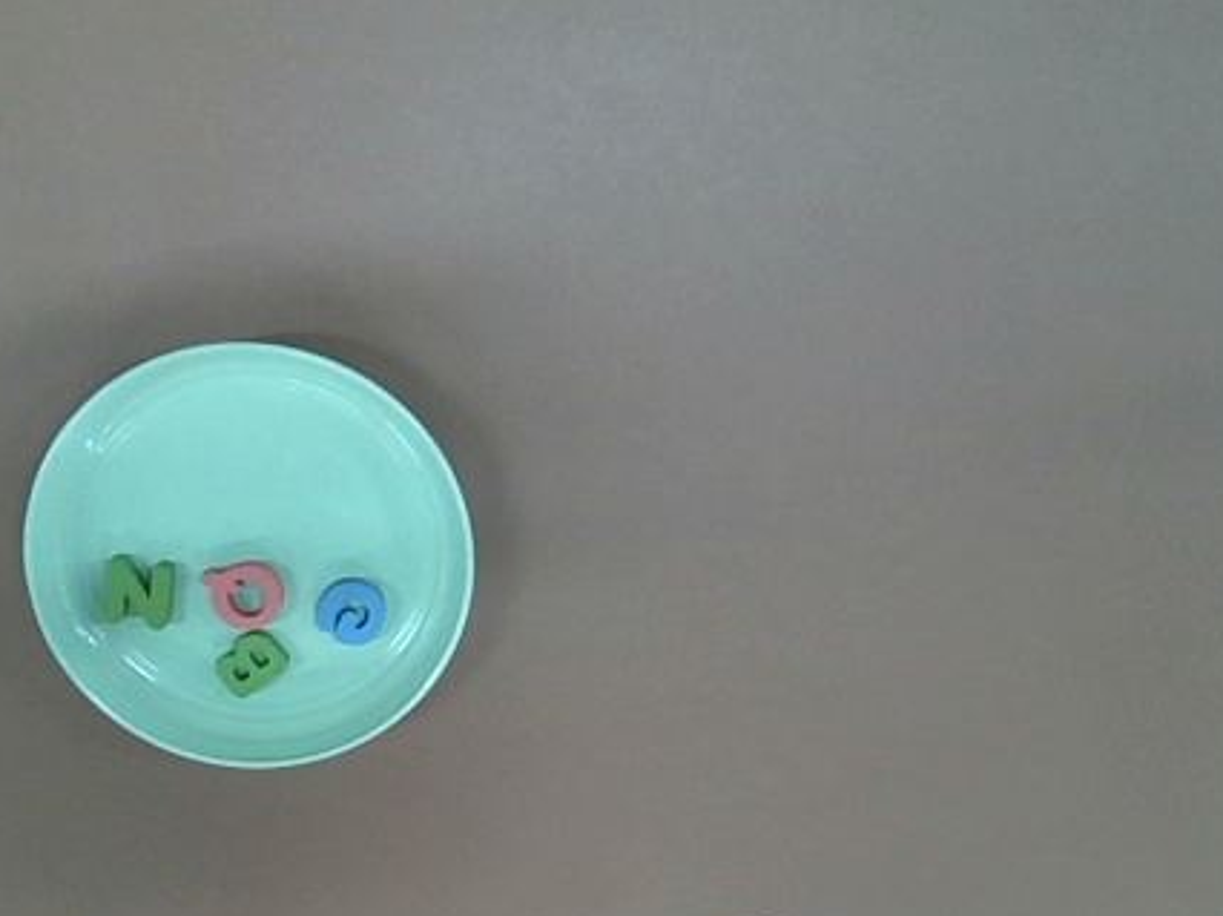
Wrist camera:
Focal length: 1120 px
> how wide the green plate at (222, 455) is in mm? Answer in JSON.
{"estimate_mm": 198}
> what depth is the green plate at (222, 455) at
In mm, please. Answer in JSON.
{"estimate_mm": 502}
